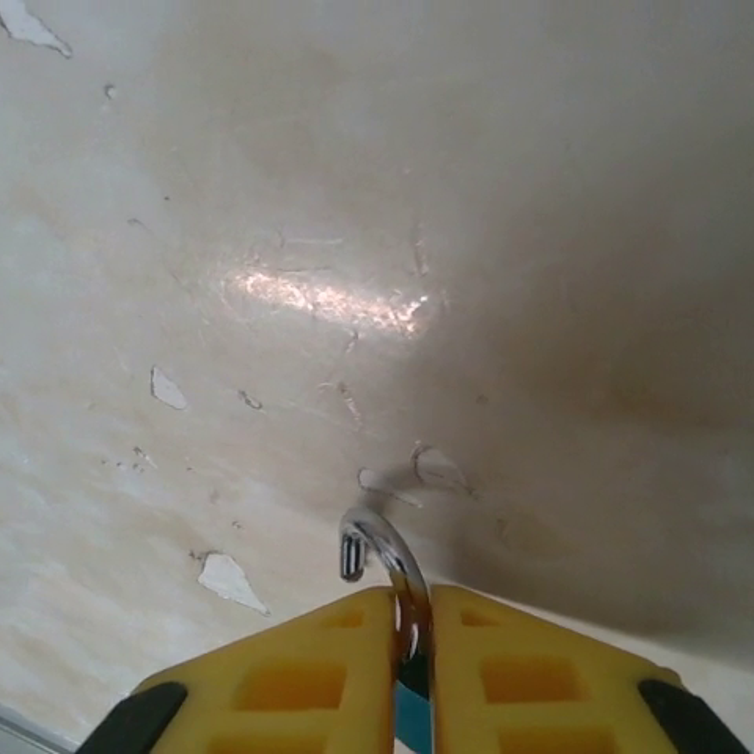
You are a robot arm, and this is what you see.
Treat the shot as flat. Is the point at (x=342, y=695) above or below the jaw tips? below
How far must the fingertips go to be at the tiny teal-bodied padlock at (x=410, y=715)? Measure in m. 0.014
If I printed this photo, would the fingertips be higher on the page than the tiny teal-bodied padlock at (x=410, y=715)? yes
